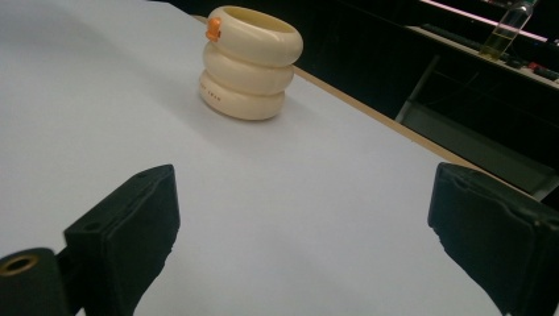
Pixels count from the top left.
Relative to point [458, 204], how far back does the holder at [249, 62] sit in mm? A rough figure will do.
203 mm.
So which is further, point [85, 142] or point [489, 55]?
Point [489, 55].
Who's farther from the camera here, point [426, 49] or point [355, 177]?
Point [426, 49].
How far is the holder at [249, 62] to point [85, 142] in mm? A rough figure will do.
159 mm.
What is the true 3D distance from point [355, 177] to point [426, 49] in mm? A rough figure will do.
951 mm.
